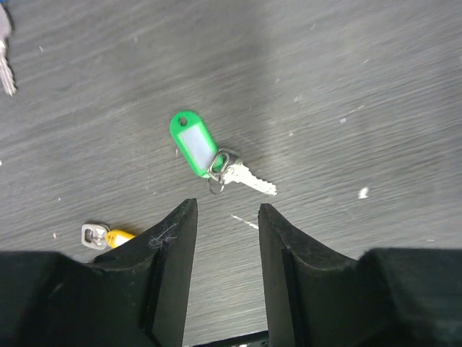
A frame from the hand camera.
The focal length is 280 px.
Horizontally in the image, which side of the gripper is the yellow-tagged key at column 116, row 238 on? left
If the gripper wants to steer clear of the green-headed key at column 193, row 139, which way should it move laterally? right
Is a 3 centimeters forward movement of the gripper going to overshoot the green-headed key at column 193, row 139 with the fingertips? (yes/no) No.
To reach the yellow-tagged key at column 116, row 238, which vertical direction in the picture must the green-headed key at column 193, row 139 travel? down
Would moving the gripper ahead by 3.1 centimeters carry its fingertips past the yellow-tagged key at column 116, row 238? (yes/no) Yes.
